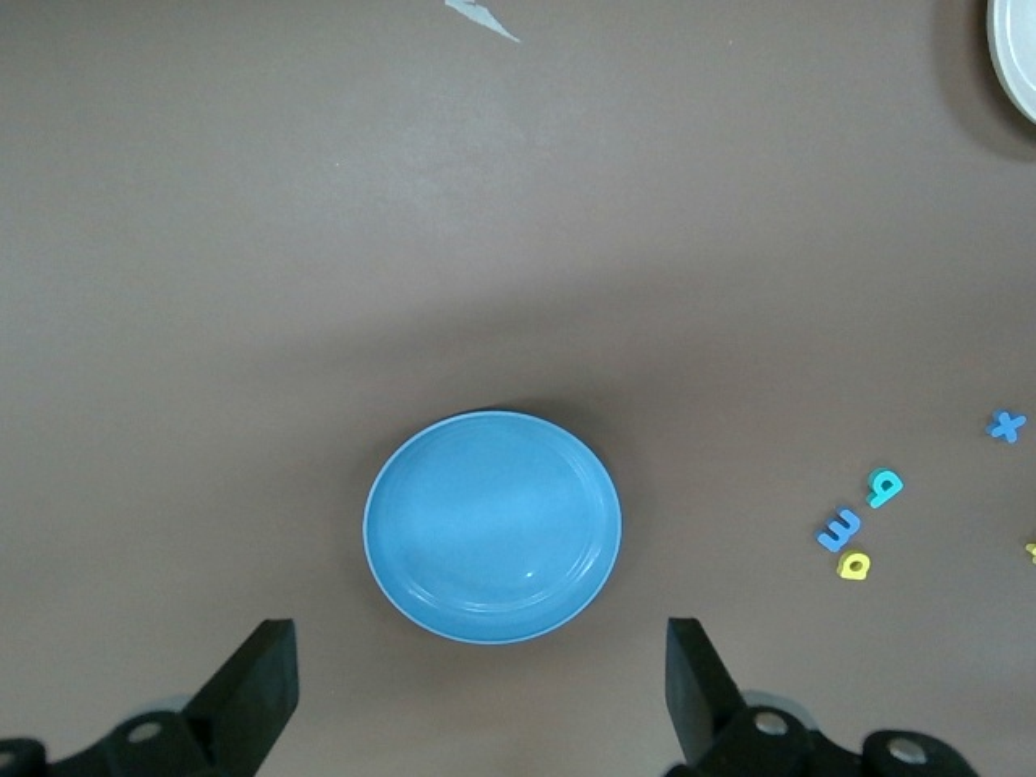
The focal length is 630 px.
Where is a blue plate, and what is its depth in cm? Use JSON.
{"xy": [494, 518], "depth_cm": 50.0}
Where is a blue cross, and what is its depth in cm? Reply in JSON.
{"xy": [1009, 424], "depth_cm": 50.9}
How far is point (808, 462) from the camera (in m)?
0.51
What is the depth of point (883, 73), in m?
0.44
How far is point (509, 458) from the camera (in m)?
0.49
